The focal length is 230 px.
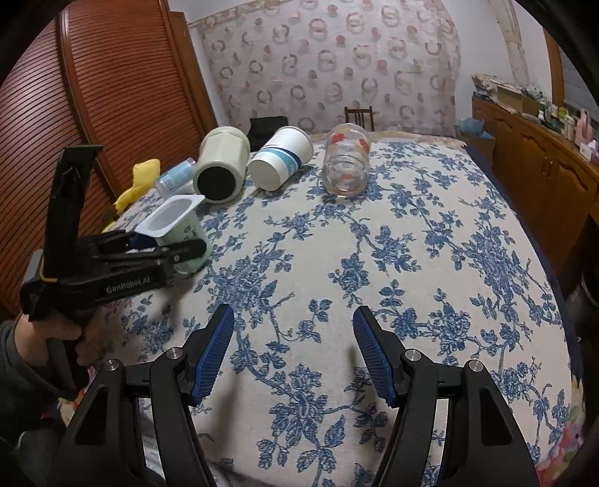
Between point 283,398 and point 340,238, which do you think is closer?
point 283,398

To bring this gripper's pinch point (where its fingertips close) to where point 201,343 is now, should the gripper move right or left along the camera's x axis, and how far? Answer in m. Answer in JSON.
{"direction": "left", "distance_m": 0.038}

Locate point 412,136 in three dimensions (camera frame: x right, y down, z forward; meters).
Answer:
(0.681, -0.637, 1.076)

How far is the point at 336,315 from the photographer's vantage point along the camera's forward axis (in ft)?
0.495

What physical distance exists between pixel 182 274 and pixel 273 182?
0.160m

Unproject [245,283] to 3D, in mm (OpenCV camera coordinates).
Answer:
(-40, 30, 190)

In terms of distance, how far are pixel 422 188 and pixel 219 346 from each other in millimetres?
266

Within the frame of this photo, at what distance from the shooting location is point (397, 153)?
12.82 inches

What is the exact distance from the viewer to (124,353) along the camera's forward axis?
0.501 feet

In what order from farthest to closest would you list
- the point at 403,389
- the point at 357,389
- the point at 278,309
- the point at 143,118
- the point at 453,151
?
the point at 143,118 → the point at 453,151 → the point at 278,309 → the point at 357,389 → the point at 403,389

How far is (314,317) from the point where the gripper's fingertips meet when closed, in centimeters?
3.0

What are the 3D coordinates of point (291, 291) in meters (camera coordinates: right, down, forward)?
(-0.001, 0.033, 0.175)

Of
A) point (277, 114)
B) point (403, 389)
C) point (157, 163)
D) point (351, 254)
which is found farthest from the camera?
point (277, 114)

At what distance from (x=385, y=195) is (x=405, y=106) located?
1.895 m

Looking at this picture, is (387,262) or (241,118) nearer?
(387,262)

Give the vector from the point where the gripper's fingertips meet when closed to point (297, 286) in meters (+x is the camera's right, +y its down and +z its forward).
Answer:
(0.002, -0.007, 0.047)

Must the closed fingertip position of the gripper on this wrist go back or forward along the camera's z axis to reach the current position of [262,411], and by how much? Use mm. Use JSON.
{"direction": "back", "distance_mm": 19}

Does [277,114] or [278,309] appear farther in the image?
[277,114]

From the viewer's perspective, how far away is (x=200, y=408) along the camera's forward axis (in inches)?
4.47

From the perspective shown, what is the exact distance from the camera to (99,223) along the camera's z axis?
69.5 centimetres

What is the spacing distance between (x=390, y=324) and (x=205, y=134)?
4.843ft

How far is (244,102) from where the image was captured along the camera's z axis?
1.858m

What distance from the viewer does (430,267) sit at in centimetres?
15.9

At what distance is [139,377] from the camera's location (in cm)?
6.1

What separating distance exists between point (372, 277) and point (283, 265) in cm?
7.5

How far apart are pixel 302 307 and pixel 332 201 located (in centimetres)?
13.7

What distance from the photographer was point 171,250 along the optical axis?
6.89 inches
